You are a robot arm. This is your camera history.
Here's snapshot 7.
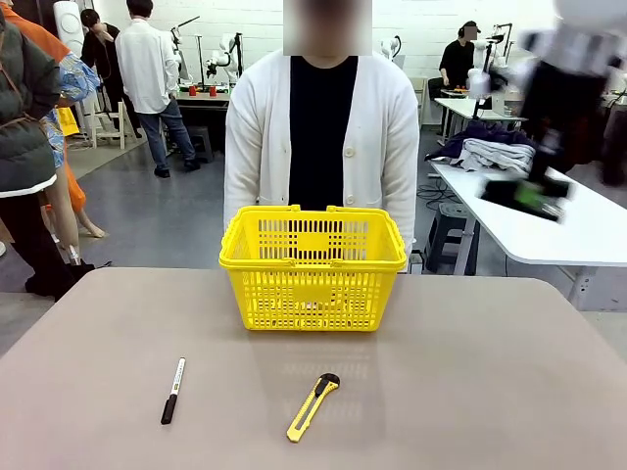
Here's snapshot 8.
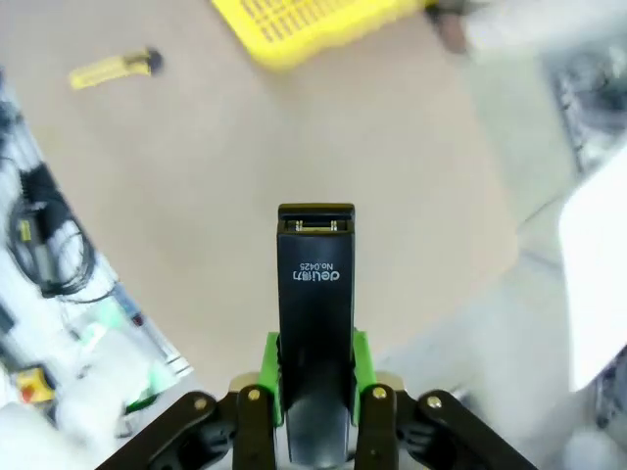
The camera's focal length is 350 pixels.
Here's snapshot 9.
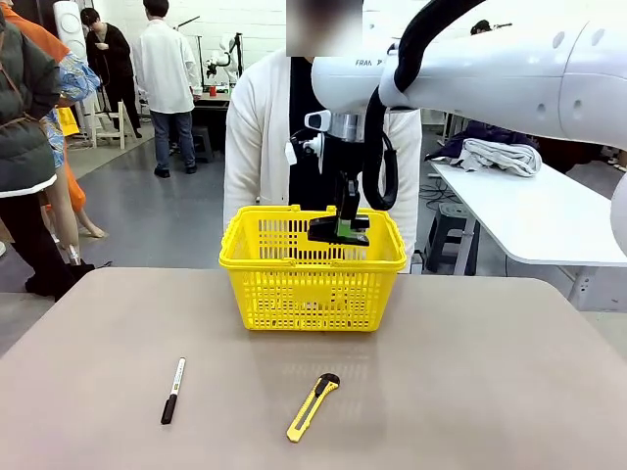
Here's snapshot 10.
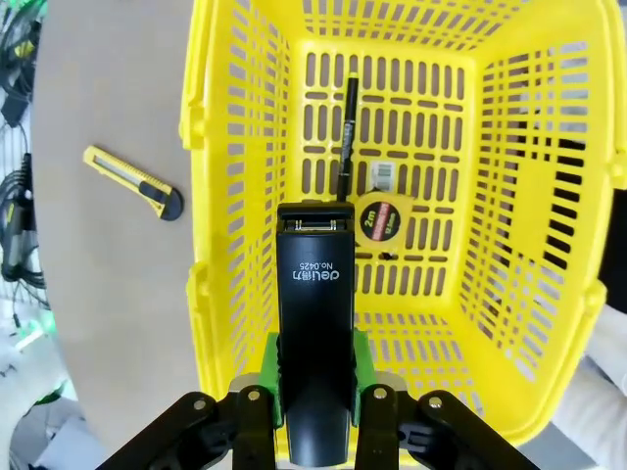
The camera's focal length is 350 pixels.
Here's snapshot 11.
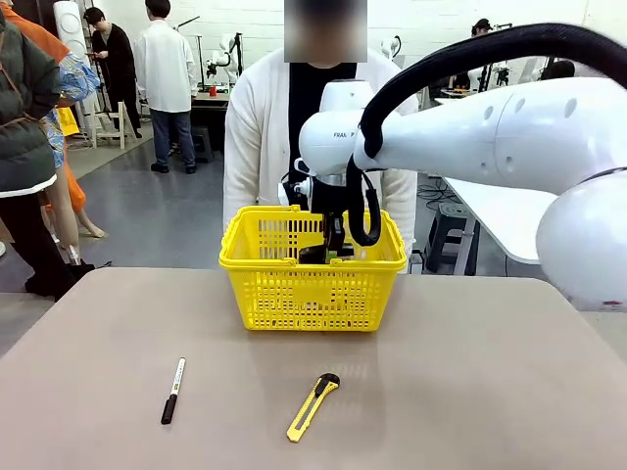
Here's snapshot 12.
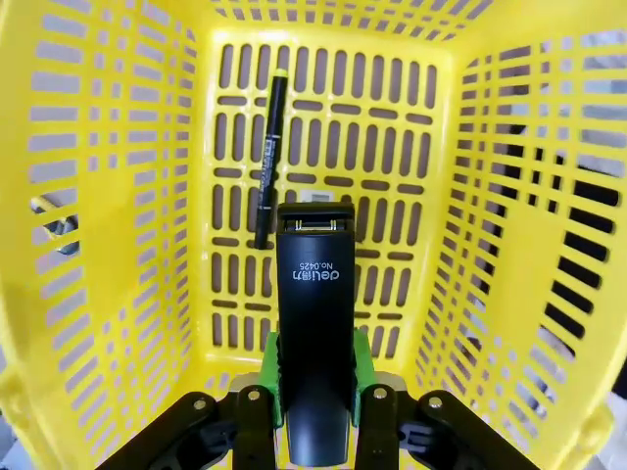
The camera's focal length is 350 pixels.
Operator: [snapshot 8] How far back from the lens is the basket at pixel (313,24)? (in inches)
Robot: 16.4 inches.
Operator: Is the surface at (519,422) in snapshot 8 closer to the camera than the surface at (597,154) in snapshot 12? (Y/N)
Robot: N.
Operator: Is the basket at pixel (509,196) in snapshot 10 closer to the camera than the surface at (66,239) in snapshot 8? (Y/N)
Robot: Y.
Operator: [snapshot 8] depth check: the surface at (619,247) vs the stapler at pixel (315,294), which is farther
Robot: The surface at (619,247).
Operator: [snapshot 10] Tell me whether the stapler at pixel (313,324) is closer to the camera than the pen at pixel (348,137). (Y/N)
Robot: Y.
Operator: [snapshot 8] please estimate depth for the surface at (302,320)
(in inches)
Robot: 4.5 inches.
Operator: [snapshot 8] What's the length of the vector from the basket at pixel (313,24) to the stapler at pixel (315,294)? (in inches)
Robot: 17.1 inches.
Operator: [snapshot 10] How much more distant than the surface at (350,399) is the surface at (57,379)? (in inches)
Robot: 18.3 inches.
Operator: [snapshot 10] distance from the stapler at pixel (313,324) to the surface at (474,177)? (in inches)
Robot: 11.4 inches.
